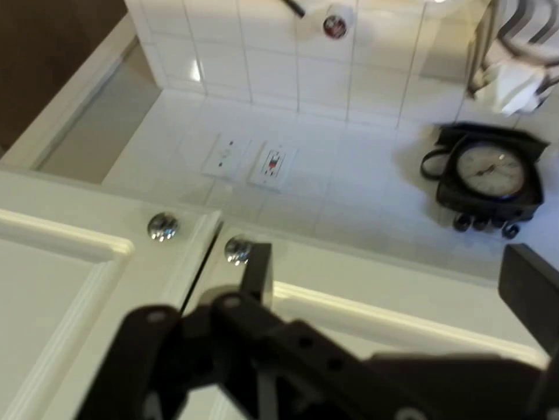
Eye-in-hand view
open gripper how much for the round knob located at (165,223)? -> To grasp the round knob located at (165,223), the gripper must open about 2.8 centimetres.
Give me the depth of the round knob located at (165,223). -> From where the picture was taken, the round knob located at (165,223) is about 41.1 centimetres away.
